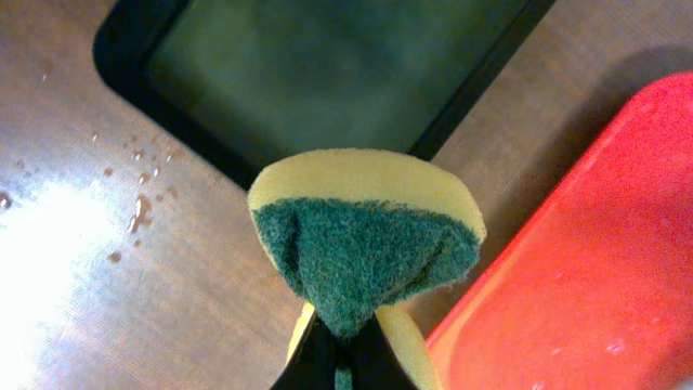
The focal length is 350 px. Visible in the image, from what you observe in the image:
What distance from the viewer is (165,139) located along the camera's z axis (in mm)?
237

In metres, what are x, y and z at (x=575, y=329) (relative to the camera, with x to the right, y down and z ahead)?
(0.157, 0.092, 0.240)

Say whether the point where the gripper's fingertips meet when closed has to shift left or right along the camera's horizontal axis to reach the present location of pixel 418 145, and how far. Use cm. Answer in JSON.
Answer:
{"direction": "right", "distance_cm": 4.7}

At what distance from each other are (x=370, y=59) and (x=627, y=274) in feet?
0.739

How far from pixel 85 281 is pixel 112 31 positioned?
17.0 centimetres

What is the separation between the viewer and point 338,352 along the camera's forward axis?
0.253 ft

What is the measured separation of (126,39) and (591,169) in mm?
301

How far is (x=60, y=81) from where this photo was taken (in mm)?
235

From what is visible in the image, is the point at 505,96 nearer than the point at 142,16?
No

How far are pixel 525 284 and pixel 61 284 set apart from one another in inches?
12.80

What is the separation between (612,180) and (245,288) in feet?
0.846

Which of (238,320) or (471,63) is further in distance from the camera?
(238,320)

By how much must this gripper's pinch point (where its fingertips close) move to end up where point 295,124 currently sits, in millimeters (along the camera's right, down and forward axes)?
(-34, -81, 136)

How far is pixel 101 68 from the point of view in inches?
7.54

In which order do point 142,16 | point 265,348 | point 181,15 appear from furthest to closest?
point 265,348 → point 181,15 → point 142,16

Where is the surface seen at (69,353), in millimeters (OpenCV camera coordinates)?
(-201, 114, 252)

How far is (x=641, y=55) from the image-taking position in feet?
0.739

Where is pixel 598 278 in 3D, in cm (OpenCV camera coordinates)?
(17.0, 5.6, 23.6)

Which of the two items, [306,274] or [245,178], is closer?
[306,274]

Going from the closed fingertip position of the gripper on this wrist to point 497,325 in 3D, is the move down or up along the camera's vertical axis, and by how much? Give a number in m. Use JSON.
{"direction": "down", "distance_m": 0.055}

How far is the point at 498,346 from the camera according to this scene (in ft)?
0.795

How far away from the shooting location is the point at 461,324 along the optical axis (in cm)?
24.1

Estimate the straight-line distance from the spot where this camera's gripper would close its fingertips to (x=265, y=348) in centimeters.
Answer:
17.9

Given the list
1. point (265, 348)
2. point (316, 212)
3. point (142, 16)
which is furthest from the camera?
point (265, 348)

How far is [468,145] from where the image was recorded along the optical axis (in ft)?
0.764

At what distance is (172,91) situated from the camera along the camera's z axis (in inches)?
9.06

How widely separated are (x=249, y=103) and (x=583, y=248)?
0.797 feet
